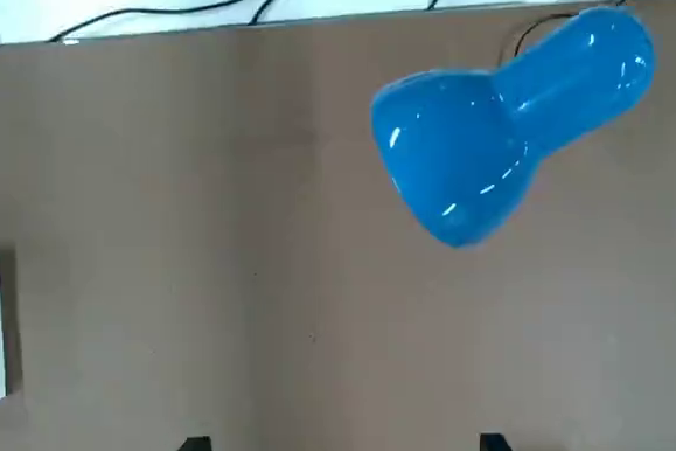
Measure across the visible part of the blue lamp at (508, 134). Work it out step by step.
True size ≈ 13.3 cm
Edge pixels: (392, 178), (651, 80)
Size in pixels = sqrt((651 - 392)^2 + (178 - 80)^2) = 277 px
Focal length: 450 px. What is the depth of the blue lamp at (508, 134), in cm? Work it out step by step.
Depth = focal length * true size / size in pixels = 450 * 13.3 / 277 = 21.6 cm
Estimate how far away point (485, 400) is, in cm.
55.7
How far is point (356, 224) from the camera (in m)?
0.544
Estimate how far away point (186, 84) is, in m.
0.534
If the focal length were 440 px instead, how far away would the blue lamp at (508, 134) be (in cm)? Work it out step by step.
Depth = focal length * true size / size in pixels = 440 * 13.3 / 277 = 21.1 cm
